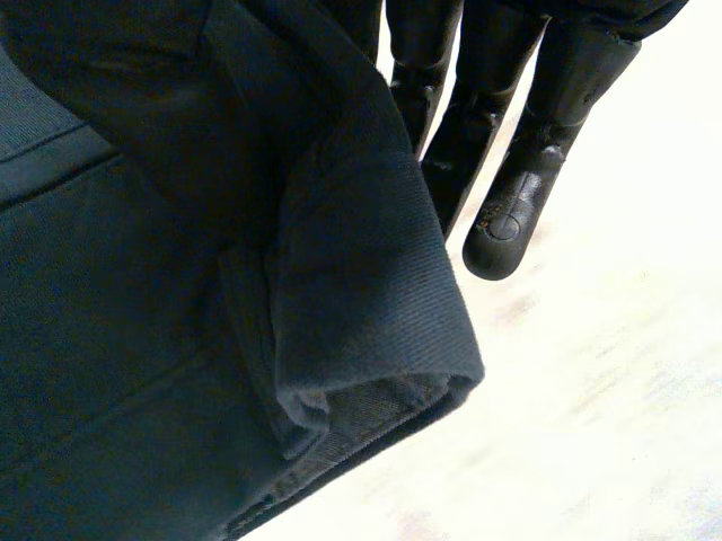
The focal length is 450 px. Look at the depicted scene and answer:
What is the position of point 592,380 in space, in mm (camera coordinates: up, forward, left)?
(-121, 470, -251)

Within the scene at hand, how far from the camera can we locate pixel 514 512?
463 millimetres

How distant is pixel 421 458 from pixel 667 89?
0.507 meters

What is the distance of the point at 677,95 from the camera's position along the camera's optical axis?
0.503 m

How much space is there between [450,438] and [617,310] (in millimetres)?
229

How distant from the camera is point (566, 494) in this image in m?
0.455

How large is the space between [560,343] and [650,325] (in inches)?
3.65

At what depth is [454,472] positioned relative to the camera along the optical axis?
1.590ft

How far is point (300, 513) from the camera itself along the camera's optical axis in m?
0.515

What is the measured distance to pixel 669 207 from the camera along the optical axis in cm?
48.3

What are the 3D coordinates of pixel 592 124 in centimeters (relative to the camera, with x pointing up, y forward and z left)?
(16.8, 52.0, -27.8)

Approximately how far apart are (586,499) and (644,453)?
0.248 ft

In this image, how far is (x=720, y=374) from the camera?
44.3 centimetres

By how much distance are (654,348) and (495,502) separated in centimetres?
23.3

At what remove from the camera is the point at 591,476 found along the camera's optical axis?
17.83 inches

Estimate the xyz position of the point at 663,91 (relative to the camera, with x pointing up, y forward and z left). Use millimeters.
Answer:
(202, 507, -354)

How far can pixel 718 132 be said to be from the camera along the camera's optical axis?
1.594 ft

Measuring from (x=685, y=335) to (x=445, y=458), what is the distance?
283 mm
